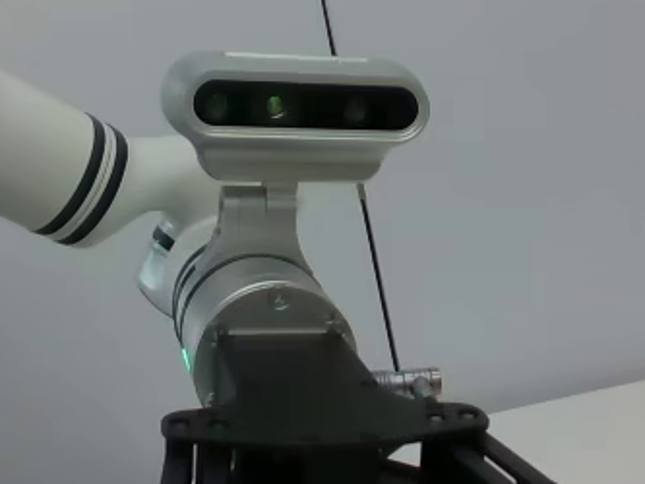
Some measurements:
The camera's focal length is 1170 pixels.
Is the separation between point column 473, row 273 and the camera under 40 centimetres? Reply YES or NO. NO
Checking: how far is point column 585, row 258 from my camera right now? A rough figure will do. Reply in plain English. Roughly 90 centimetres.
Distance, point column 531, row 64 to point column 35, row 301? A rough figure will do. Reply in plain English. Somewhere around 40 centimetres.
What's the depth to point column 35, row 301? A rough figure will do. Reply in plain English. Somewhere near 83 centimetres.
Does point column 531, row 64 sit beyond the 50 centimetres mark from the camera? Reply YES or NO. YES
